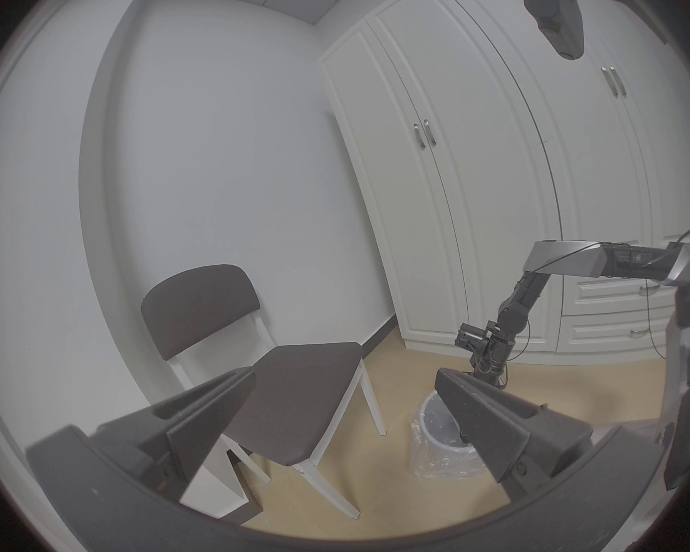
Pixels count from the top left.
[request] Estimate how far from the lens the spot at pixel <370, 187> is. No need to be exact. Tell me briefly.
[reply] About 922 millimeters.
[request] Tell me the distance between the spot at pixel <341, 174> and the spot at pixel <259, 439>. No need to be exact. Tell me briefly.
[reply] 1300 millimeters
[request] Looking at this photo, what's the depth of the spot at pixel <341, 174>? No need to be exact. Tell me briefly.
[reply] Around 1167 millimeters.
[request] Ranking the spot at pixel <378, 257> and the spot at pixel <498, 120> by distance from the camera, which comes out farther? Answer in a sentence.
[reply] The farther one is the spot at pixel <378, 257>.
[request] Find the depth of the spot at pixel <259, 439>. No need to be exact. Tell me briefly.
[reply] Roughly 308 millimeters from the viewpoint.
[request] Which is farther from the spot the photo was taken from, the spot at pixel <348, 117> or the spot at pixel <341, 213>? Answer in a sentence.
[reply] The spot at pixel <341, 213> is the farther one.
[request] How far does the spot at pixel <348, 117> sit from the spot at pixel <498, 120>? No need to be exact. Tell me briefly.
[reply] approx 682 millimeters
